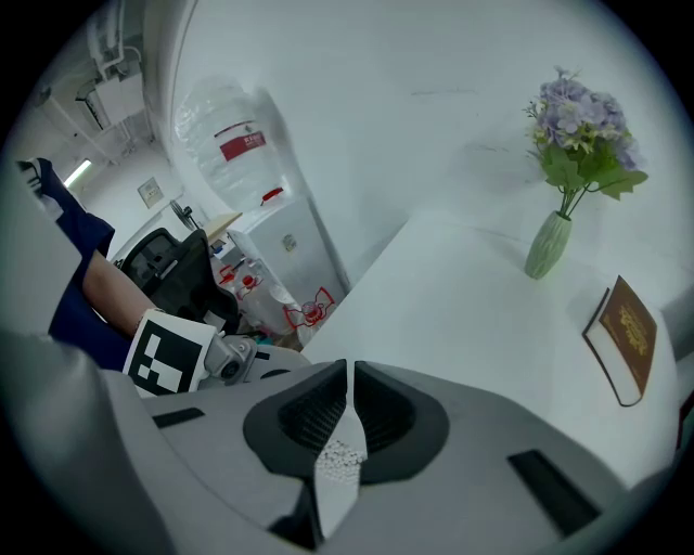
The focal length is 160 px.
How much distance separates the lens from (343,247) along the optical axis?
76.7cm

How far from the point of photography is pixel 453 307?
9.21 inches

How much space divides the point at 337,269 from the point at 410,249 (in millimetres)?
617

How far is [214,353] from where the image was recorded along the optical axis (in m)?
0.100

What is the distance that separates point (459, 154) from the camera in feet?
0.862

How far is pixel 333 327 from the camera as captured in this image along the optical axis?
256 mm

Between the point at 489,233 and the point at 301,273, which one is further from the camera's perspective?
the point at 301,273

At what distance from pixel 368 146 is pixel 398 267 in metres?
0.336

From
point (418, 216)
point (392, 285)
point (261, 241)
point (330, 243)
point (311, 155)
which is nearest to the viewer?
point (392, 285)

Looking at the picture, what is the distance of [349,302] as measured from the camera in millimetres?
286

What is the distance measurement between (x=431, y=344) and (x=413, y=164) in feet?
1.305

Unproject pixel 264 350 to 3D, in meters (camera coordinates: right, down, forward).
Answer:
(-0.084, 0.071, 0.142)

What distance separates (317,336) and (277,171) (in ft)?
2.046

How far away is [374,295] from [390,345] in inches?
3.73

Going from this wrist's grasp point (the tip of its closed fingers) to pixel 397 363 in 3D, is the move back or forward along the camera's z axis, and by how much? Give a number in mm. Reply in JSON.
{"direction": "forward", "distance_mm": 91}

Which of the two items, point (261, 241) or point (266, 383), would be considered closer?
point (266, 383)

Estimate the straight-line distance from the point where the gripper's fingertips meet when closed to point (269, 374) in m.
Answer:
0.082

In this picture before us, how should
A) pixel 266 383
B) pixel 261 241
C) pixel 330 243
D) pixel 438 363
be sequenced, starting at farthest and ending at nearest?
pixel 330 243, pixel 261 241, pixel 438 363, pixel 266 383

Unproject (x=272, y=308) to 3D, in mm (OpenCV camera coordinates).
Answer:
(-530, 207, 1058)

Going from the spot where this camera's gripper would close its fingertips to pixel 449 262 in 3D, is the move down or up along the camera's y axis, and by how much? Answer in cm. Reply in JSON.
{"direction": "up", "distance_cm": 8.4}

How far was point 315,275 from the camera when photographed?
83.2cm

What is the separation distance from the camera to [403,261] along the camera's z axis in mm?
329

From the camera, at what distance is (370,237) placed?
24.18 inches

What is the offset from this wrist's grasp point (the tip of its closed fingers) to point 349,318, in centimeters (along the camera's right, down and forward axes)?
(0.7, 1.2, 15.7)

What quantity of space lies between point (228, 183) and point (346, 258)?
23.85 inches

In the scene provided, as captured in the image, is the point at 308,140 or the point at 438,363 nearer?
the point at 438,363

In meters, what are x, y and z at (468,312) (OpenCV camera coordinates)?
(0.187, 0.054, 0.221)
